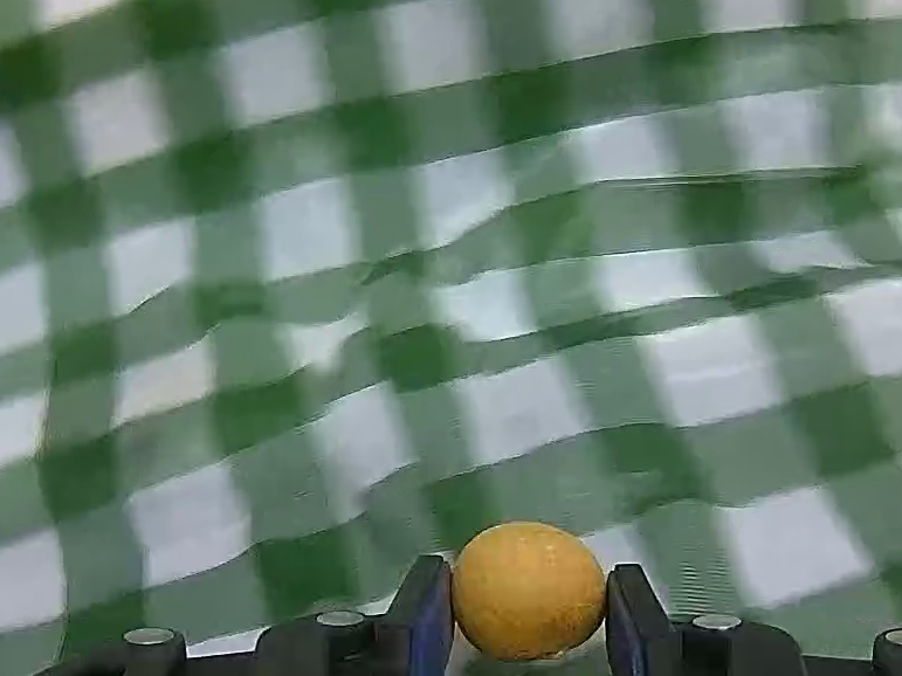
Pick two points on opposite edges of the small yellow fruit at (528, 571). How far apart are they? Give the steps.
Physical span ≈ 2.1 cm
Opposite edges: (528, 522), (528, 659)
Span in the image = 659 - 522 = 137 px
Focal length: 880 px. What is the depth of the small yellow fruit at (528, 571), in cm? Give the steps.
Depth = focal length · physical span / span in the image = 880 · 2.1 / 137 = 13.5 cm
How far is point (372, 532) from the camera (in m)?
0.22
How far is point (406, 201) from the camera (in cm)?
30.5
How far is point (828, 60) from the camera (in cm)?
30.5
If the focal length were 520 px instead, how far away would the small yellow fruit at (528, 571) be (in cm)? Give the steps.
Depth = focal length · physical span / span in the image = 520 · 2.1 / 137 = 8.0 cm
